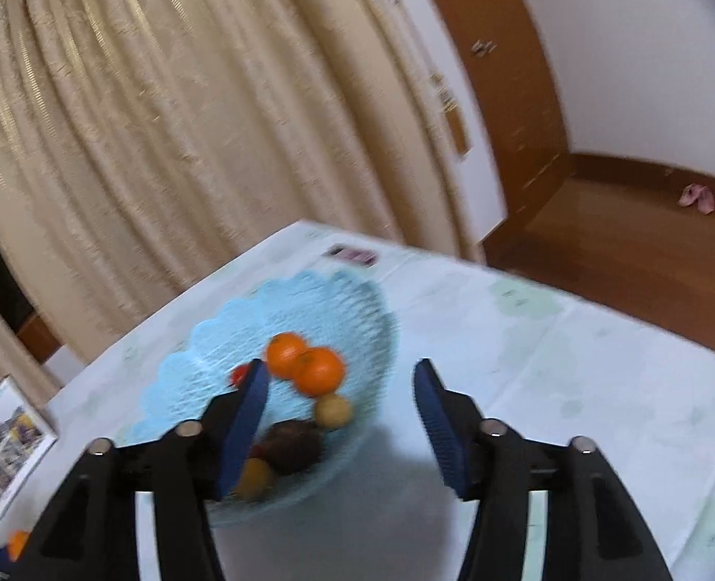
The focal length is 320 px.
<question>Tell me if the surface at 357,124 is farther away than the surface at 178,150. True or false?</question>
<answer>True</answer>
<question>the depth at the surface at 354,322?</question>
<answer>24.2 cm</answer>
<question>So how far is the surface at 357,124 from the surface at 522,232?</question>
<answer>117.6 cm</answer>
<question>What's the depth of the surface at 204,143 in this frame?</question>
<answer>65.8 cm</answer>
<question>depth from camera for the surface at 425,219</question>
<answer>92.8 cm</answer>
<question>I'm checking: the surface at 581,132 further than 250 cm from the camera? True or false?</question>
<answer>False</answer>
